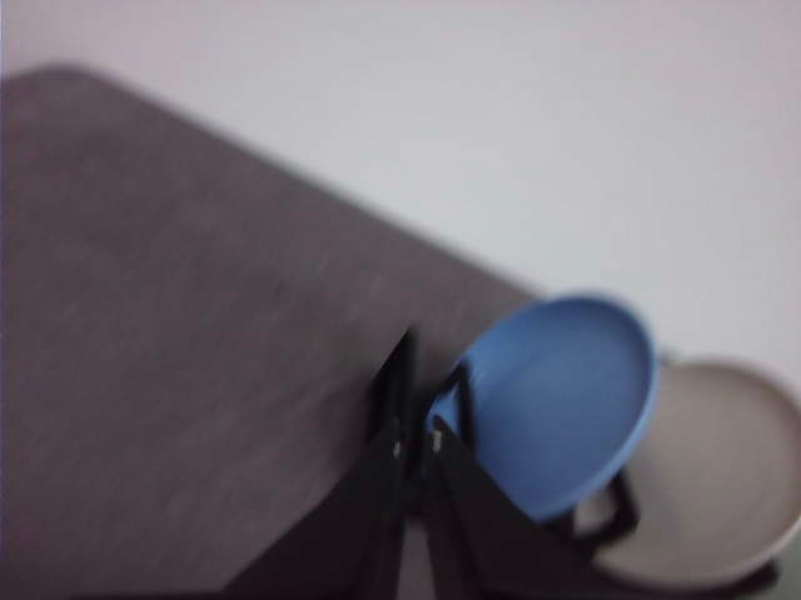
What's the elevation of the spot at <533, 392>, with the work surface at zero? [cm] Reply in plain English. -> It's 13.2cm up.
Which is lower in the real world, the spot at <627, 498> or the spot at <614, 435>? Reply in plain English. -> It's the spot at <627, 498>.
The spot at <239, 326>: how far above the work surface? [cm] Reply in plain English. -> It's 0.0cm up.
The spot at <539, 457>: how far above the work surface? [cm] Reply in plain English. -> It's 11.9cm up.
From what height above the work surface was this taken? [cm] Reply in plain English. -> The camera is at 31.6cm.
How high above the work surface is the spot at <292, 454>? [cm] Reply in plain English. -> It's 0.0cm up.
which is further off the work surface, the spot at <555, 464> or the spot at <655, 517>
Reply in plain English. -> It's the spot at <555, 464>.
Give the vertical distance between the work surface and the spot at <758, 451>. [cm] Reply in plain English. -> It's 19.2cm up.
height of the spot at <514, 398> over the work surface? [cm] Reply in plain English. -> It's 11.8cm up.
